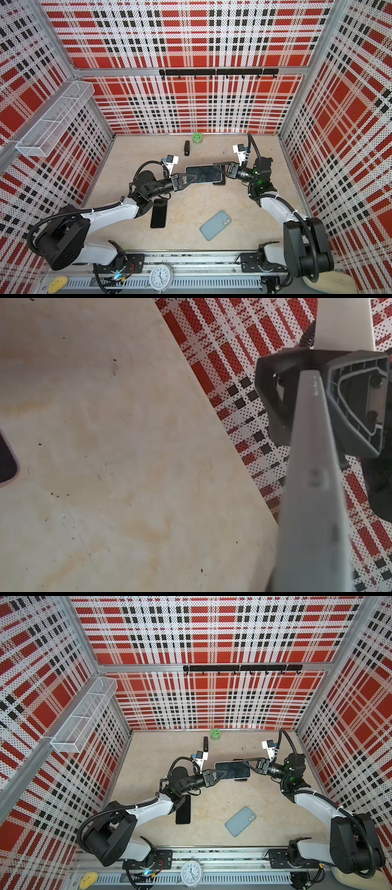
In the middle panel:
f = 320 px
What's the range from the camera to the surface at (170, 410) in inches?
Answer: The distance from the camera to the surface at (170, 410) is 21.7 inches.
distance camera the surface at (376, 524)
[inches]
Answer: The z-distance from the camera to the surface at (376, 524) is 25.5 inches.
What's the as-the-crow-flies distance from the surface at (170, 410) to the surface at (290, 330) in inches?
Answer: The vector from the surface at (170, 410) to the surface at (290, 330) has a length of 11.1 inches.
